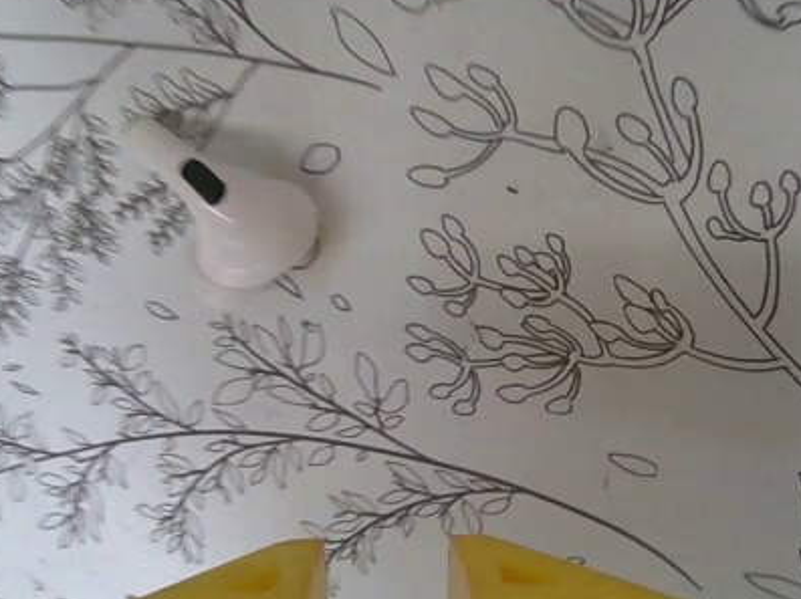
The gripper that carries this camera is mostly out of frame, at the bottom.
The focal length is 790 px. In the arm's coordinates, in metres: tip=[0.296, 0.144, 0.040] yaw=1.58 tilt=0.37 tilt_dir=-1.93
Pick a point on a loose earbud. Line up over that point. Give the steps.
Loose earbud: pixel (243, 214)
Going straight down, the gripper lands at: (453, 452)
Error right in the picture ≈ -0.031 m
Error up in the picture ≈ 0.036 m
Picture right, in the arm's axes = (cos(yaw), sin(yaw)) = (cos(1.58), sin(1.58)) = (-0.009, 1.000)
Picture up, in the arm's axes = (-sin(yaw), cos(yaw)) = (-1.000, -0.009)
Move = error right * picture right + error up * picture up = -0.031 * (-0.009, 1.000) + 0.036 * (-1.000, -0.009) = (-0.036, -0.031) m
Goal = tip + move = (0.296, 0.144) + (-0.036, -0.031) = (0.260, 0.113) m
Distance to move = sqrt((-0.036)^2 + (-0.031)^2) = 0.048 m
Lined up already (within 0.02 m)? 0.048 >= 0.02, so no
